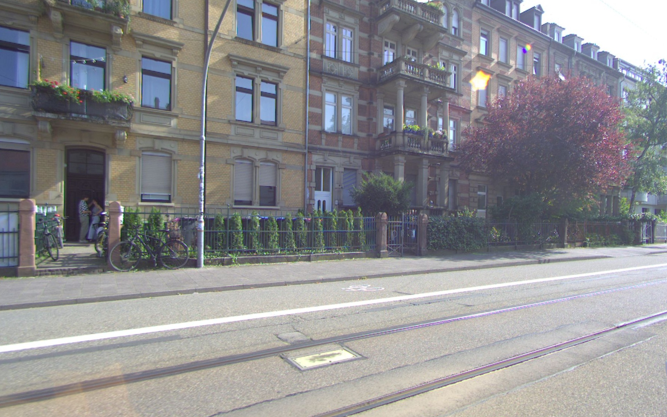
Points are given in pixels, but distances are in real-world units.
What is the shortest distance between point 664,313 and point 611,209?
109ft

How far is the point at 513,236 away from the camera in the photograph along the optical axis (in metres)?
18.5

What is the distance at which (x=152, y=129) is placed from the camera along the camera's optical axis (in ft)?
48.0

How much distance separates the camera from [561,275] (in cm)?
972

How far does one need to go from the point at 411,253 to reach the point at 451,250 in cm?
236

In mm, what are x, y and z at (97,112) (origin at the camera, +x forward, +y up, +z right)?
(12877, 3248, -8304)

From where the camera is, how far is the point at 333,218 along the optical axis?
15059 millimetres

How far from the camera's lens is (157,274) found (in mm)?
8416

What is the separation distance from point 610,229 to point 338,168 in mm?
17948

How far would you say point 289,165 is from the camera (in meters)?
17.9

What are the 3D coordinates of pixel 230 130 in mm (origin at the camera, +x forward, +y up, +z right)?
(16324, 3342, -4599)

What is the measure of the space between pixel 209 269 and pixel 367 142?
1327cm

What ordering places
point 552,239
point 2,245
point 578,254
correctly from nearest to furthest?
point 2,245
point 578,254
point 552,239

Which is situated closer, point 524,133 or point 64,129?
point 64,129

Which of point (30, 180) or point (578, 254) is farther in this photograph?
point (578, 254)

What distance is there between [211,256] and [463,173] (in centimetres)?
1517

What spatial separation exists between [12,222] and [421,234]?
12257 millimetres

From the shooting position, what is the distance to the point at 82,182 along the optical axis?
14.7m

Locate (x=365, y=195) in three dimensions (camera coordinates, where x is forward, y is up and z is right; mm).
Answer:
(16967, 570, 1471)

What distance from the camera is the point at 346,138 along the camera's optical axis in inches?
783

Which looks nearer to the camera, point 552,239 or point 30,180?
point 30,180

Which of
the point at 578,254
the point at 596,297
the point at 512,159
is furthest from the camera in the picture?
the point at 512,159

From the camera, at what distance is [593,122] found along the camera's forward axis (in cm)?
1842
